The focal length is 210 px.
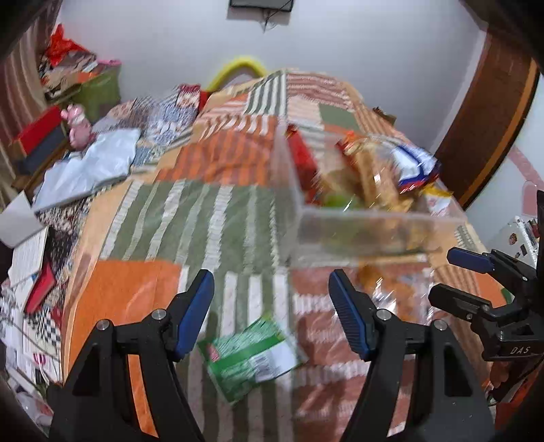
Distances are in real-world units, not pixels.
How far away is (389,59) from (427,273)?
177.2 centimetres

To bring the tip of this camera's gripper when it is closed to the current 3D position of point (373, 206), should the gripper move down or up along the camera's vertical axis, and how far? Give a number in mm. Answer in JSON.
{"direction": "up", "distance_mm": 47}

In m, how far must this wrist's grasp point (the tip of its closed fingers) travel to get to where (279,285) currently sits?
0.066

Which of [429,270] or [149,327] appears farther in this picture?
[429,270]

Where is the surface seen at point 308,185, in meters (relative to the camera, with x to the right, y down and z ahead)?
(0.031, -0.030, 0.180)

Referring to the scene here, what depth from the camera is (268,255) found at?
0.695ft

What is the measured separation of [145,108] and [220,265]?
895 millimetres

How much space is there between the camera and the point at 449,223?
0.639ft

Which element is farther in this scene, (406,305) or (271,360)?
(406,305)

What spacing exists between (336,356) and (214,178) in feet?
0.828

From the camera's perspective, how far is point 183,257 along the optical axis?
0.189m

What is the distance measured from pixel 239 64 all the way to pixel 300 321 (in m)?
1.557

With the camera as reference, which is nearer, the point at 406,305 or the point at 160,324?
the point at 160,324

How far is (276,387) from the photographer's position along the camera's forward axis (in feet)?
0.427

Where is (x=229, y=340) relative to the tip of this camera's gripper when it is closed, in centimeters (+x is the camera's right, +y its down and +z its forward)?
(-3.3, 5.9, 0.9)

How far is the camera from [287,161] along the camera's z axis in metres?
0.201

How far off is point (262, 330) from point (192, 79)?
164.1 centimetres

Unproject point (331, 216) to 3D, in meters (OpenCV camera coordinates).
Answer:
(0.047, -0.002, 0.161)

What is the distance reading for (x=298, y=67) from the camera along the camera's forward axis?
121.9 centimetres

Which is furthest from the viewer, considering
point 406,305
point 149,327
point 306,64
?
point 306,64

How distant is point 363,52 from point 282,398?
1838 millimetres

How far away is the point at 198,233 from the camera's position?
214mm

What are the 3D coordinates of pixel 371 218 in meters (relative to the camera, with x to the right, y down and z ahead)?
(0.086, -0.001, 0.169)

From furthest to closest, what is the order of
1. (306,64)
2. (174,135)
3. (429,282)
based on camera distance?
(306,64) → (174,135) → (429,282)

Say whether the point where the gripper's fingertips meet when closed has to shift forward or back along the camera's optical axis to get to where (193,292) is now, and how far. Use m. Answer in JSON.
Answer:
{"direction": "back", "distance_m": 0.044}

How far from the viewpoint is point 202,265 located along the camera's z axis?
0.191 m

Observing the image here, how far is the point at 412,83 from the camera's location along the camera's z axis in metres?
1.243
